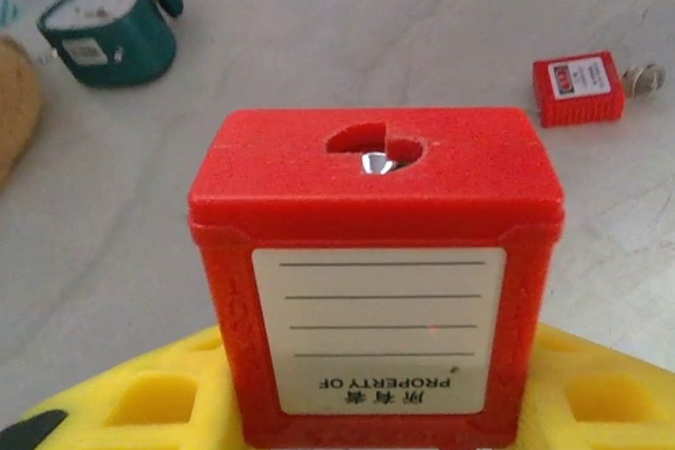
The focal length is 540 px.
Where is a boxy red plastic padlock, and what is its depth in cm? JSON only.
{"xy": [377, 243], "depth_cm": 5.4}
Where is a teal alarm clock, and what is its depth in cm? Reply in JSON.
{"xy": [107, 29], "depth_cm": 37.7}
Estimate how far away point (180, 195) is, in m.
0.34
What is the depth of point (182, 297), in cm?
29.8
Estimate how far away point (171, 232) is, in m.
0.33
